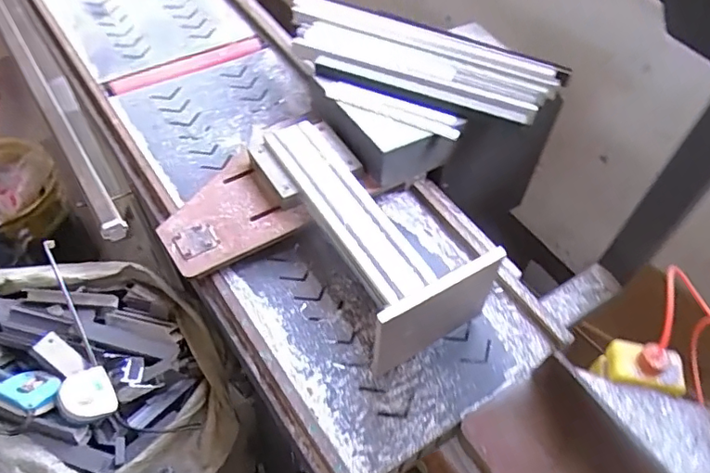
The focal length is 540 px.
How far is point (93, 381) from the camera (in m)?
0.753
